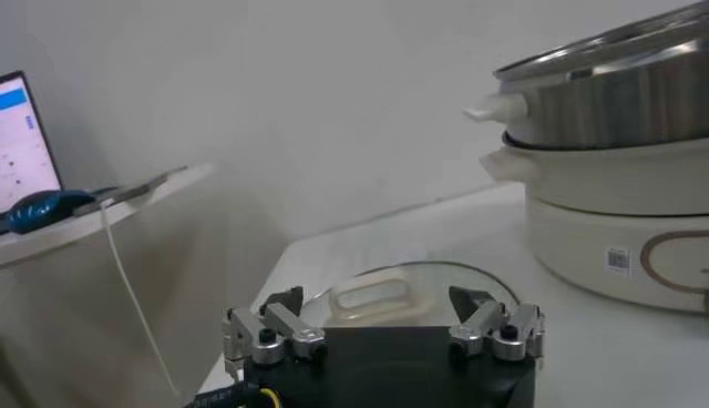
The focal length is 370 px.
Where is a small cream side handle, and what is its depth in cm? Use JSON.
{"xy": [503, 108], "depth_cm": 33.4}
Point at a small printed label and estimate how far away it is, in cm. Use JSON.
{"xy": [616, 259], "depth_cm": 30.1}
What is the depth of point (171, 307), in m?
0.839
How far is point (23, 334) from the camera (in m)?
0.898
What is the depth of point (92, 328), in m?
0.878
